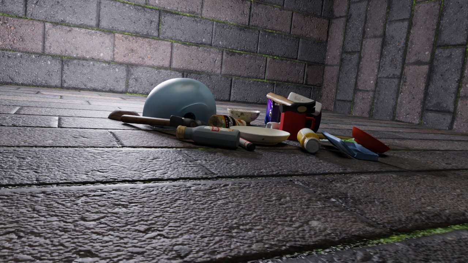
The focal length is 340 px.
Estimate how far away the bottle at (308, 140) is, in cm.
94.5
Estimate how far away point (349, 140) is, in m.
1.117
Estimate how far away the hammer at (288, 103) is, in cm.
118.2
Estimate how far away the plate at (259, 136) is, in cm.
101.2
